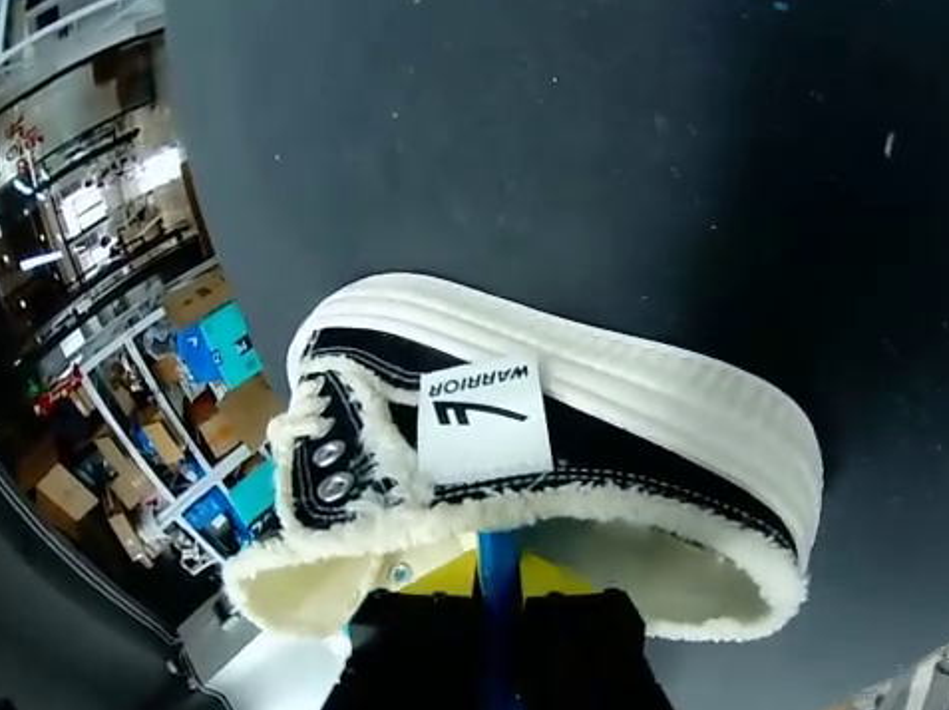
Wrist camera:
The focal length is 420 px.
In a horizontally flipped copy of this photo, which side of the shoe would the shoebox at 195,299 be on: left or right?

Right.

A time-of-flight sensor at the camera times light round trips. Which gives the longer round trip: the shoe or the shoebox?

The shoebox.

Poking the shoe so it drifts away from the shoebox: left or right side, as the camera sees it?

Left.

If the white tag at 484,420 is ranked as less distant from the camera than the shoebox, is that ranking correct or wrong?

Correct.

